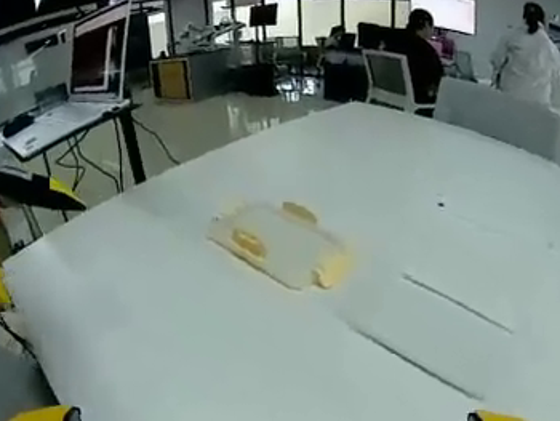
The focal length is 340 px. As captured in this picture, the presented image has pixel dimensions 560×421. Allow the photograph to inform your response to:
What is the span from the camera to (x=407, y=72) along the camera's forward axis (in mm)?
1903

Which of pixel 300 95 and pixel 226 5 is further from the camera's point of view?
pixel 226 5

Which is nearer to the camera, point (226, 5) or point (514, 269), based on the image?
point (514, 269)

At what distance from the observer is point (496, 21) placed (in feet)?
10.668

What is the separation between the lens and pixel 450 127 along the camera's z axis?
0.989 metres

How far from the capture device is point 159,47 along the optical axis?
583.0 centimetres

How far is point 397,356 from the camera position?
290 millimetres

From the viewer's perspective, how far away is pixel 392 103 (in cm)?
220.6

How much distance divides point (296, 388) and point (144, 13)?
23.535ft

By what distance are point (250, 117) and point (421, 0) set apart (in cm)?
234.9

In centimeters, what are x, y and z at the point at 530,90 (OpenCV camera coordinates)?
(160.4, -83.1, 163.5)

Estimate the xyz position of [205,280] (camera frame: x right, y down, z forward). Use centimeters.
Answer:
(-9.0, 8.4, 39.2)

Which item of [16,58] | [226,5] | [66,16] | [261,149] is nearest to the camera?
[261,149]

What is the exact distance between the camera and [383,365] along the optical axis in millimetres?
282

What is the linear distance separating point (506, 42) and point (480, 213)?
2047mm

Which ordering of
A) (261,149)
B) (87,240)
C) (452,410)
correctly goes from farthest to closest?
1. (261,149)
2. (87,240)
3. (452,410)

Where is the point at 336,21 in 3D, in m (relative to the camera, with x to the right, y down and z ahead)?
(0.993, -3.319, 5.163)

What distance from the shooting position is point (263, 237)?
459 mm

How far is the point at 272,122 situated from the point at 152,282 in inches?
135.35

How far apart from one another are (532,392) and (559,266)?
0.862ft

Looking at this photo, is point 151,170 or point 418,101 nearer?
point 418,101

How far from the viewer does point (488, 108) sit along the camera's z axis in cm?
92.1

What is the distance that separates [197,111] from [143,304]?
4.376m
